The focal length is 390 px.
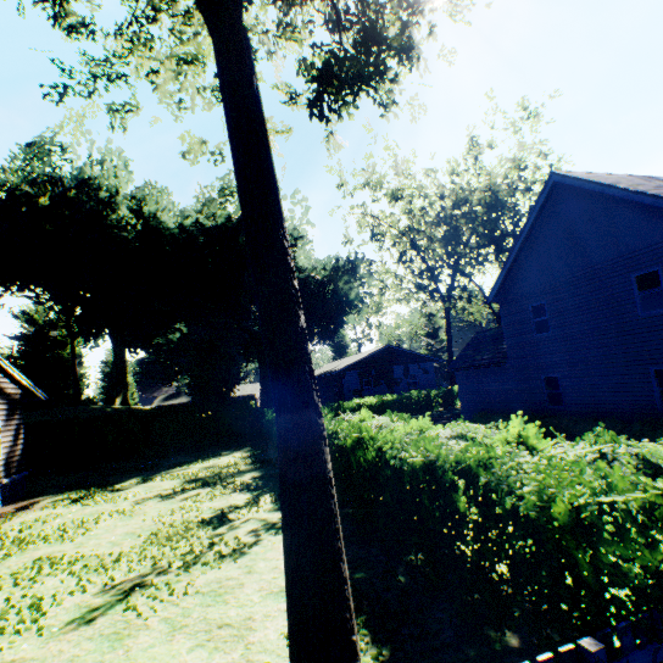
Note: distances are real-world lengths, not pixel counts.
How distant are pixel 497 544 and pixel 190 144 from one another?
9.79m

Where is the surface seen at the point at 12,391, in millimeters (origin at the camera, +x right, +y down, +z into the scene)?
(-14483, 2786, 17625)

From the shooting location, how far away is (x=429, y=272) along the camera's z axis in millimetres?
39589

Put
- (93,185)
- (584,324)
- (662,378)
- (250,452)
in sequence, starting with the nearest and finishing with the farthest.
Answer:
1. (662,378)
2. (584,324)
3. (250,452)
4. (93,185)

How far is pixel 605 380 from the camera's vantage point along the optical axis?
15.9m

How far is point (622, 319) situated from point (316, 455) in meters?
15.7

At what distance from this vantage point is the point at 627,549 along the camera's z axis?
304cm

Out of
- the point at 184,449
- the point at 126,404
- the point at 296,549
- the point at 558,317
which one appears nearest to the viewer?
the point at 296,549

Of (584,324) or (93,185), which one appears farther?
(93,185)

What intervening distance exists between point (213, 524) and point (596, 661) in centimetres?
952

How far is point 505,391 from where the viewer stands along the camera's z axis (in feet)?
70.3

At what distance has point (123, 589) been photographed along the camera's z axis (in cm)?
718

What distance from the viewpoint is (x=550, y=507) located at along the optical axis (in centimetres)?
501

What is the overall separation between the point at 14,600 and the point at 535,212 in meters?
21.7

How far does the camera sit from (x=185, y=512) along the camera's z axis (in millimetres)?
11624

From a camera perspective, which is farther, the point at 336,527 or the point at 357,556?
the point at 357,556

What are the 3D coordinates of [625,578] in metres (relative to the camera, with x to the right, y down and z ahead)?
(2.33, 1.96, 3.02)

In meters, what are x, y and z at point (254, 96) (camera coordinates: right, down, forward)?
(-1.02, -3.08, 5.27)

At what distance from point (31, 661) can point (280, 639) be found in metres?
3.57

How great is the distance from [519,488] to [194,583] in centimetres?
612

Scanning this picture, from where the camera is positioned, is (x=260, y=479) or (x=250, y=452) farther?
(x=250, y=452)

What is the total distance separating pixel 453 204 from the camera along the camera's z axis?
120ft

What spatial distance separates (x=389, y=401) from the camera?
3320 centimetres
